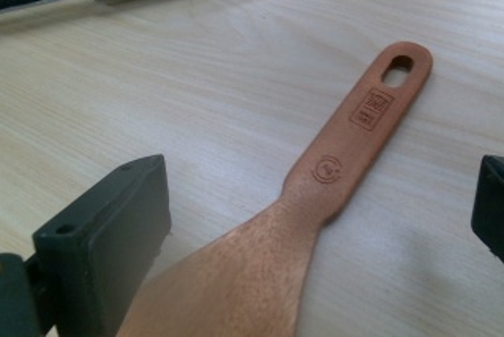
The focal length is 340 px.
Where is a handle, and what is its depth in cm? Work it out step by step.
Location: (326, 174)
Edge pixels: (335, 111), (381, 146)
Size in the image = √((381 − 335)² + (146 − 111)²) = 58 px
True size ≈ 2.4 cm
Depth = focal length × true size / size in the image = 340 × 2.4 / 58 = 14.1 cm
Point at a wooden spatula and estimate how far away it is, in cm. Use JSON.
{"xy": [226, 293], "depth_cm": 11.6}
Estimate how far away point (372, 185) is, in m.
0.14
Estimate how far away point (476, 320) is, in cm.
11.1
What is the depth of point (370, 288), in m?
0.12
